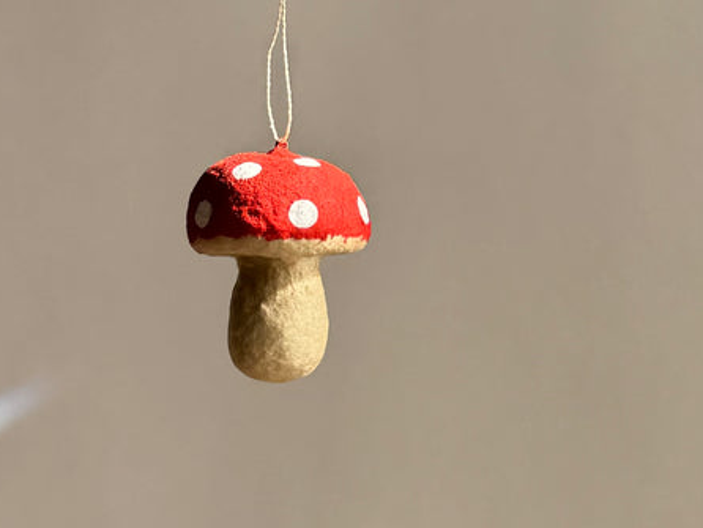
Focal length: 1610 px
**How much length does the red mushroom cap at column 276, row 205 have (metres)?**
about 0.038m

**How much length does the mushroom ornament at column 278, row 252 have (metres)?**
about 0.052m

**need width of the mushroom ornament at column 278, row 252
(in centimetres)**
about 3.7cm

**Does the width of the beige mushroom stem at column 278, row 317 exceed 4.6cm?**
no

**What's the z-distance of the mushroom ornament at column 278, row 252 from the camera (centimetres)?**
about 34.3cm

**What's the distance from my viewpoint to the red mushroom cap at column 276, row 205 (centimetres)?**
about 34.0cm

